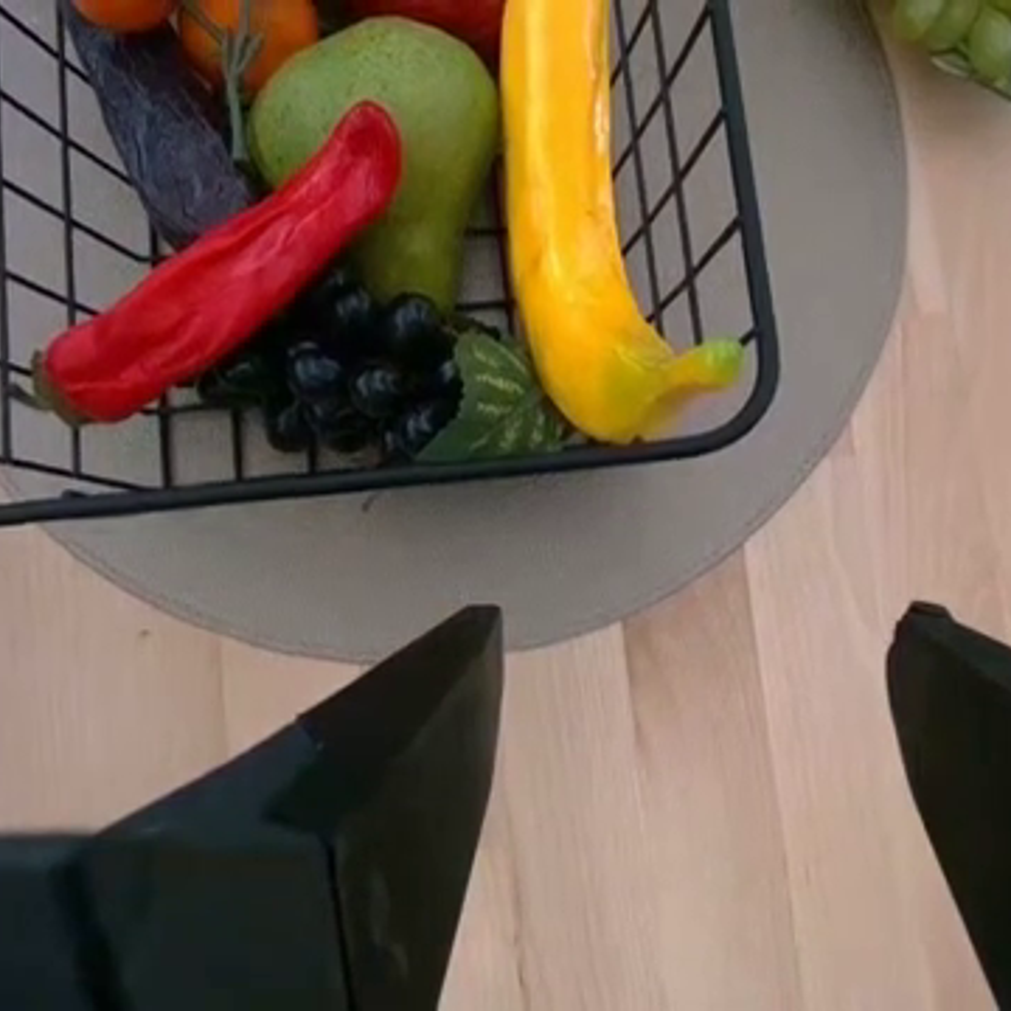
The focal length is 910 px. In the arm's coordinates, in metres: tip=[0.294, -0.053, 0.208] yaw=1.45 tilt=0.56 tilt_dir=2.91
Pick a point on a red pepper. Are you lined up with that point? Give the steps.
Red pepper: at (217, 259)
Spot straight below the gripper: (594, 675)
Error right in the image ~ -0.113 m
Error up in the image ~ 0.115 m
Image right, in the arm's axes = (cos(yaw), sin(yaw)) = (cos(1.45), sin(1.45)) = (0.121, 0.993)
Image up, in the arm's axes = (-sin(yaw), cos(yaw)) = (-0.993, 0.121)
Move = error right * image right + error up * image up = -0.113 * (0.121, 0.993) + 0.115 * (-0.993, 0.121) = (-0.128, -0.098) m
Goal = tip + move = (0.294, -0.053) + (-0.128, -0.098) = (0.166, -0.151) m
Length of the move = sqrt((-0.128)**2 + (-0.098)**2) = 0.161 m
Lined up (within 0.02 m)? 0.161 >= 0.02, so no
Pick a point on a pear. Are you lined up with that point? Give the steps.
Pear: at (394, 113)
Spot straight below the gripper: (594, 675)
Error right in the image ~ -0.066 m
Error up in the image ~ 0.167 m
Image right, in the arm's axes = (cos(yaw), sin(yaw)) = (cos(1.45), sin(1.45)) = (0.121, 0.993)
Image up, in the arm's axes = (-sin(yaw), cos(yaw)) = (-0.993, 0.121)
Move = error right * image right + error up * image up = -0.066 * (0.121, 0.993) + 0.167 * (-0.993, 0.121) = (-0.174, -0.045) m
Goal = tip + move = (0.294, -0.053) + (-0.174, -0.045) = (0.120, -0.098) m
Length of the move = sqrt((-0.174)**2 + (-0.045)**2) = 0.180 m
Lined up (within 0.02 m)? 0.180 >= 0.02, so no
